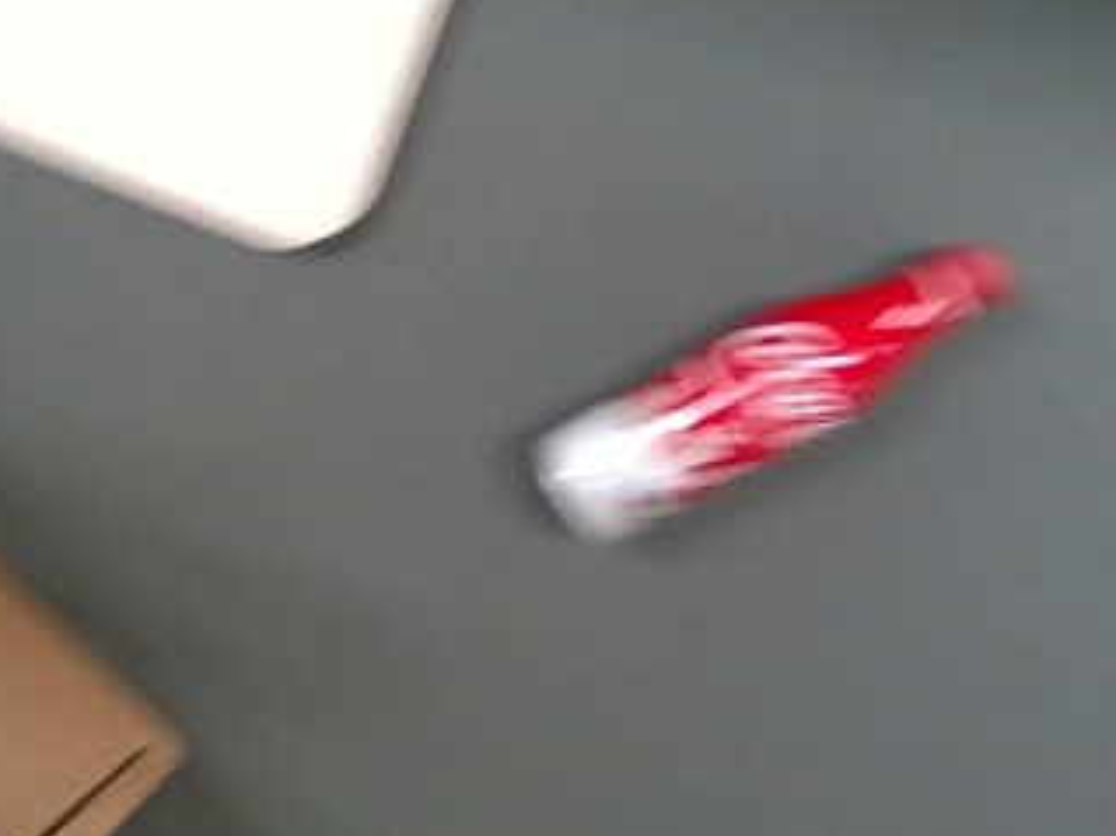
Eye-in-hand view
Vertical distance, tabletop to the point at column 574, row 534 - 0 in
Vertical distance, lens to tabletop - 23 in
